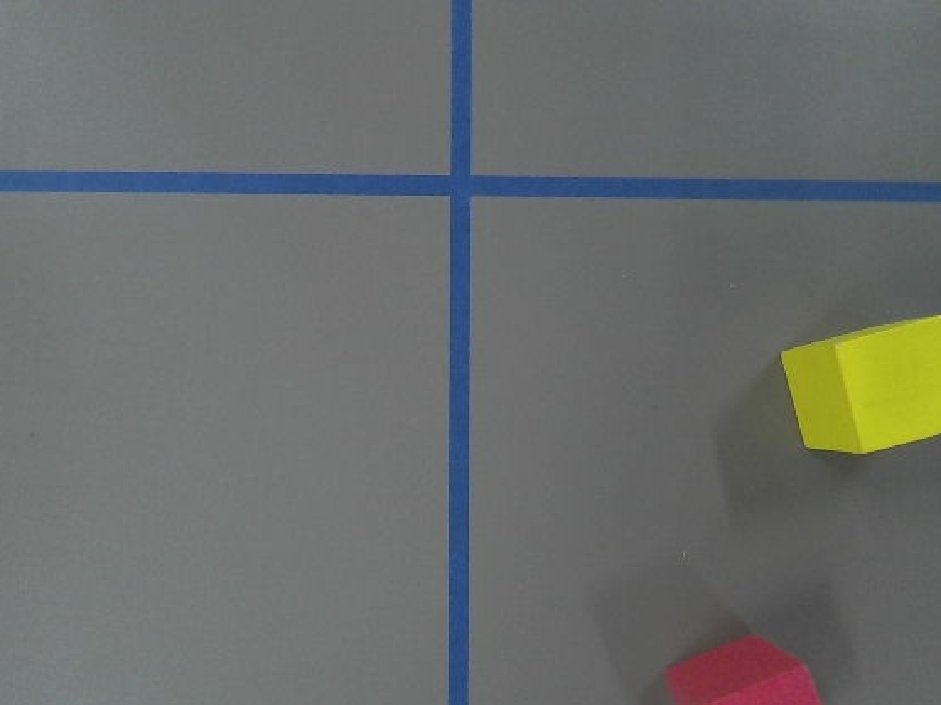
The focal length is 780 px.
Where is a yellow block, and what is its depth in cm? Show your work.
Pixel: (869, 387)
Opposite edges: (861, 332), (890, 446)
Apparent size = sqrt((890 - 861)^2 + (446 - 332)^2) = 118 px
Real size ≈ 5.0 cm
Distance from the camera = focal length * real size / apparent size = 780 * 5.0 / 118 = 33.1 cm
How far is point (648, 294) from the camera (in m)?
0.382
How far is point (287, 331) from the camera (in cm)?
38.0
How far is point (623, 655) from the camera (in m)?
0.383
